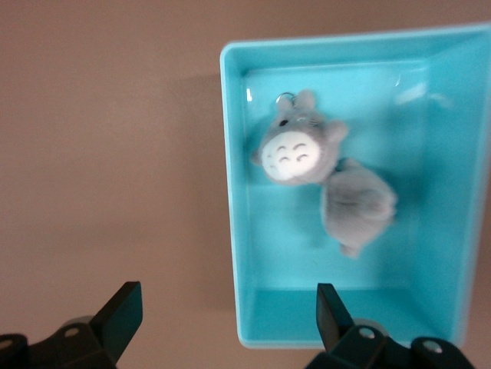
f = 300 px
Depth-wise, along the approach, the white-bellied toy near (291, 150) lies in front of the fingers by 15.7 cm.
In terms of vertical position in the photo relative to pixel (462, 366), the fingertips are further up.
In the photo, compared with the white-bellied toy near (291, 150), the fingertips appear lower.
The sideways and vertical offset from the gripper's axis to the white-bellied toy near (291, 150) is 5.6 cm right and 8.8 cm up.
